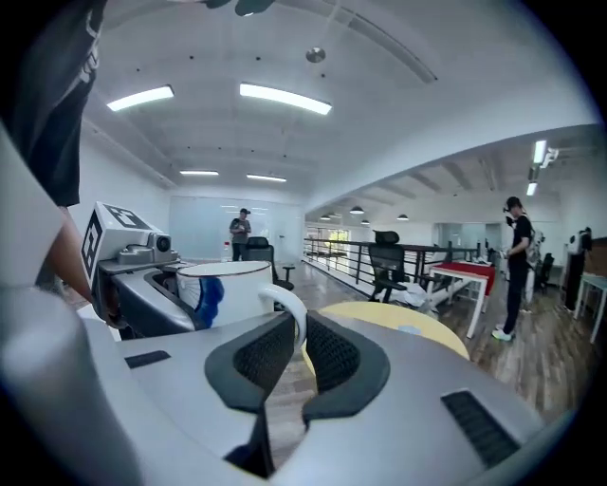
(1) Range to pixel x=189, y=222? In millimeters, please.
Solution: It's roughly 4724 millimeters from the lens.
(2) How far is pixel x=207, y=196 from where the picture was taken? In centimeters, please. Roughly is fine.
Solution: Roughly 495 centimeters.
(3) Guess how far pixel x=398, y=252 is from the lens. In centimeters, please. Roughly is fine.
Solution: 140 centimeters or so.
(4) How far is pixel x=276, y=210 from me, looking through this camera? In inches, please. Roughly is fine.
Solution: The depth is 232 inches.
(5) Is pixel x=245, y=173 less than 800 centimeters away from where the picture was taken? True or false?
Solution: true
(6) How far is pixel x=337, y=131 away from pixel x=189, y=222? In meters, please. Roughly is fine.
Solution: Approximately 5.92 meters.
